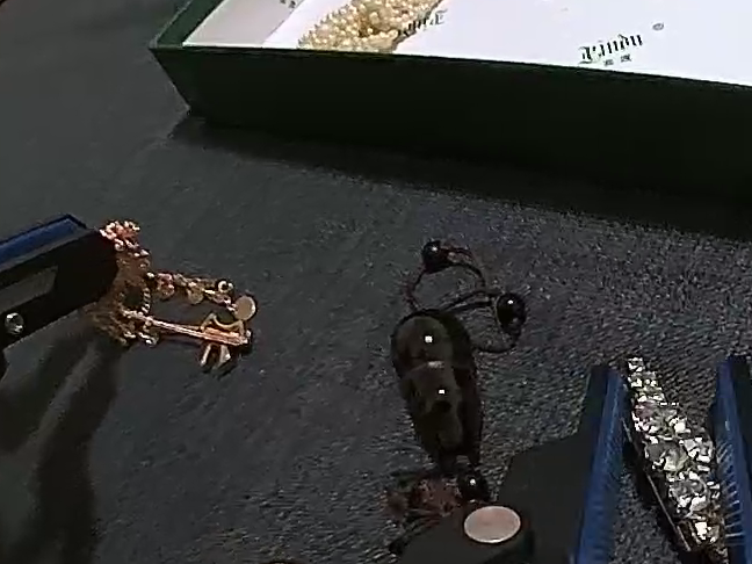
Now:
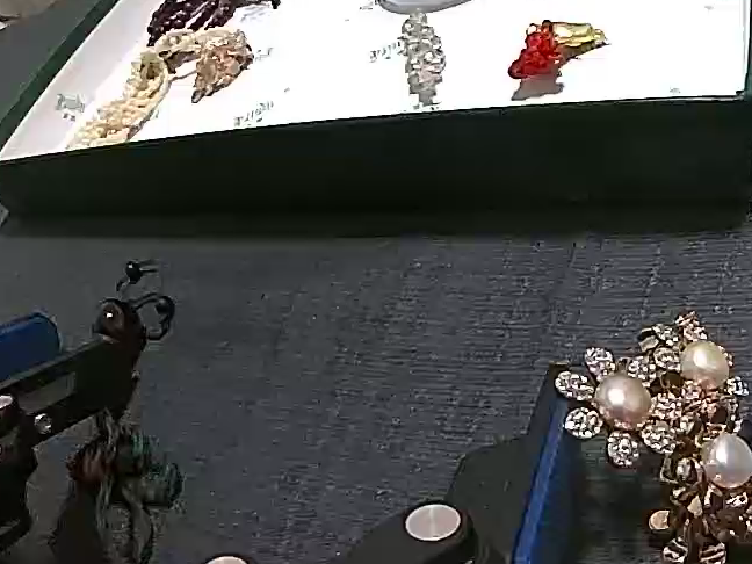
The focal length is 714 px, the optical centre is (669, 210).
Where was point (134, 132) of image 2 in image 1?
[403, 39]
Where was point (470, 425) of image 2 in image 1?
out of view
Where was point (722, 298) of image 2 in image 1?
out of view
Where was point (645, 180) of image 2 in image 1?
out of view
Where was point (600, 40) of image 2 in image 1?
out of view
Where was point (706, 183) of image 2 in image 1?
out of view
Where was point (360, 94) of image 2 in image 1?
out of view
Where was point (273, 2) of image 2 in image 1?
out of view
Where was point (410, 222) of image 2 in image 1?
out of view
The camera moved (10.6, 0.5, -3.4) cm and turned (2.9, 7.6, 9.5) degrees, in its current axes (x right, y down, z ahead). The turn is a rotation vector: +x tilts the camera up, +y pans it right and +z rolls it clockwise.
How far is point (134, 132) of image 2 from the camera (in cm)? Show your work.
Match in image 1: (403, 39)
Lens distortion: too large to triangulate
Estimated depth ≈ 24.0 cm
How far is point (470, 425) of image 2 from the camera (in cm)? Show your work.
Match in image 1: out of view, so can't triangulate
Estimated depth ≈ 14.7 cm
